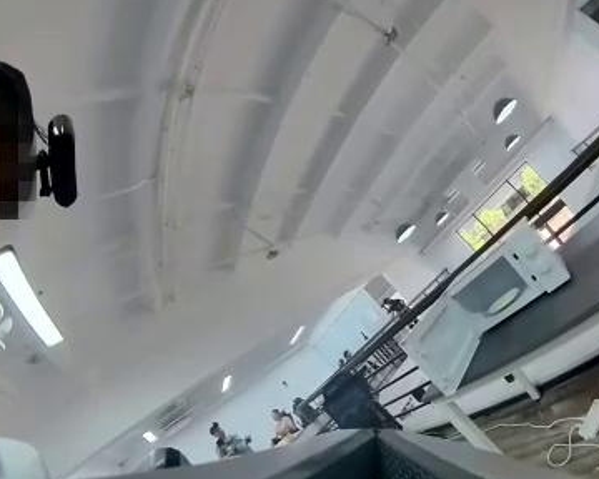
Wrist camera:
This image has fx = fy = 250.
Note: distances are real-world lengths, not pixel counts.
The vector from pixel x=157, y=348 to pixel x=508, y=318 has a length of 4.20 m.
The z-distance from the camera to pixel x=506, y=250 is 0.71 m.
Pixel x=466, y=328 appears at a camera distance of 0.81 m.
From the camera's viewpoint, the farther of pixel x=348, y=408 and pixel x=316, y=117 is pixel x=316, y=117.
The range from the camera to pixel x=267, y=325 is 4.34 m.
